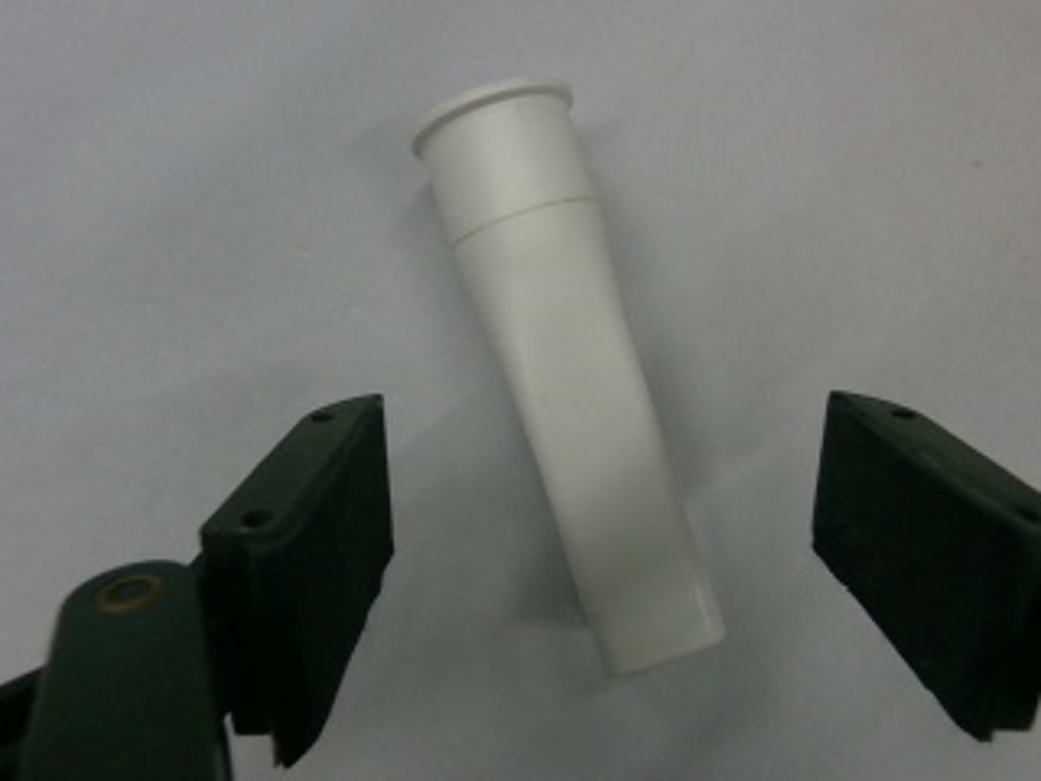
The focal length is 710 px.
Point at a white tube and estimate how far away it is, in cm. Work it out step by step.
Location: (496, 138)
Edge pixels: (481, 88), (671, 656)
Apparent span = sqrt((671 - 481)^2 + (656 - 88)^2) = 599 px
Real span: about 9.0 cm
Distance from the camera = focal length * real span / apparent span = 710 * 9.0 / 599 = 10.7 cm
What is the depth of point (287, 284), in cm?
12.7
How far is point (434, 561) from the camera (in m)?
0.127
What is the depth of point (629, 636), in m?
0.109
